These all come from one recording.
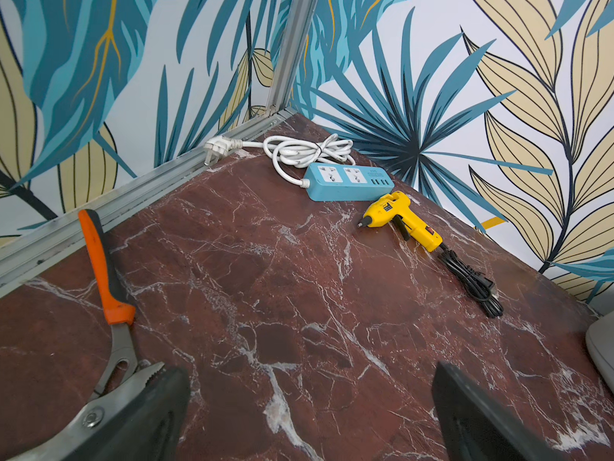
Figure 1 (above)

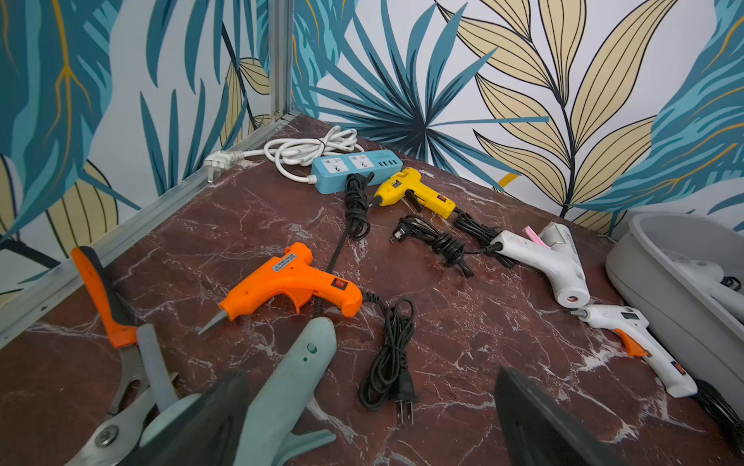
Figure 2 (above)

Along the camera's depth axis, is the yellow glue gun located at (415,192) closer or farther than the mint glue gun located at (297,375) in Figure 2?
Farther.
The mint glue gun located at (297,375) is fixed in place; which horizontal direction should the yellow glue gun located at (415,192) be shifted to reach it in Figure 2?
Left.
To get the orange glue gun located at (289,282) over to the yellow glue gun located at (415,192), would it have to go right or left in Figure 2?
Right.
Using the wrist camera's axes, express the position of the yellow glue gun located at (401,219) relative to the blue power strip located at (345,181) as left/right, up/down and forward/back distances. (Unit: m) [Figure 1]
0.092 meters to the right; 0.056 meters down; 0.014 meters forward.
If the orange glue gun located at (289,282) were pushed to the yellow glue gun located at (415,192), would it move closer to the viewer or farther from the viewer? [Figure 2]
Farther.
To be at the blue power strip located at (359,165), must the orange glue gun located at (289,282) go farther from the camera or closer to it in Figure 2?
Farther.
